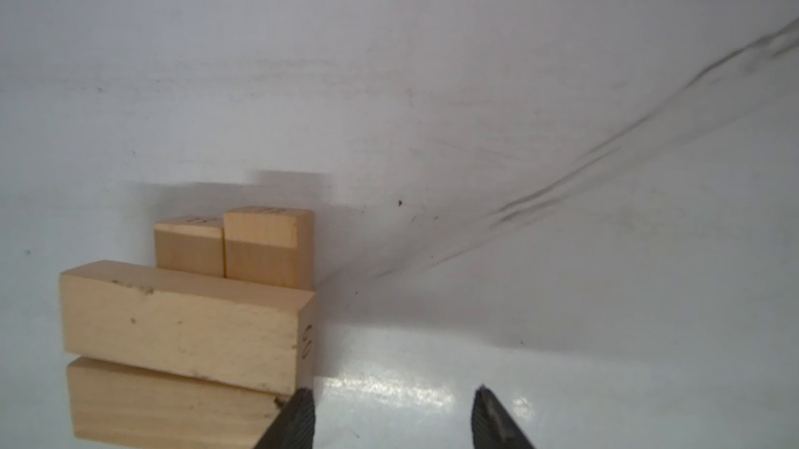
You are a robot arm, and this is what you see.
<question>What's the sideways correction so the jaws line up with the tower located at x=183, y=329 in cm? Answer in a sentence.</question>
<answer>It's 5.9 cm left.</answer>
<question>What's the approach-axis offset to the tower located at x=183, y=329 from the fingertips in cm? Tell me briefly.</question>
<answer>About 0.9 cm.</answer>
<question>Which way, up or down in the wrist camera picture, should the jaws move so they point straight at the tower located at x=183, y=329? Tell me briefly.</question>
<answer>Up, as the camera sees it.</answer>
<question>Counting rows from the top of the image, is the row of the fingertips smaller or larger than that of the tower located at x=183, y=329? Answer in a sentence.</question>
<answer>The row number is larger for the fingertips.</answer>
